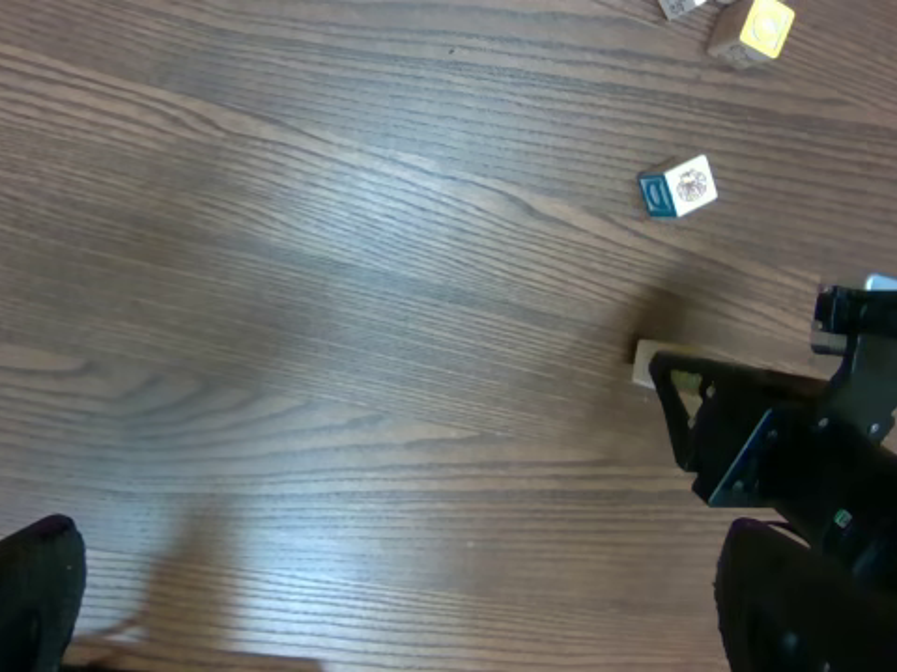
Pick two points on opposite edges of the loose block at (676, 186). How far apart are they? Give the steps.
Actual size ≈ 3.4 cm
Edge pixels: (670, 163), (685, 215)
Size in pixels = √((685 − 670)² + (215 − 163)²) = 54 px
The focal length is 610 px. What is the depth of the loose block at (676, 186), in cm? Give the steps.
Distance = focal length × actual size ÷ size in pixels = 610 × 3.4 ÷ 54 = 38.4 cm
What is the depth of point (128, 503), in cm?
37.8
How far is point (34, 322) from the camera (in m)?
0.35
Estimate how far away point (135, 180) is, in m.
0.34
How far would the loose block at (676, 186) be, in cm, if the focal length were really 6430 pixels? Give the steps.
Distance = focal length × actual size ÷ size in pixels = 6430 × 3.4 ÷ 54 = 404.9 cm
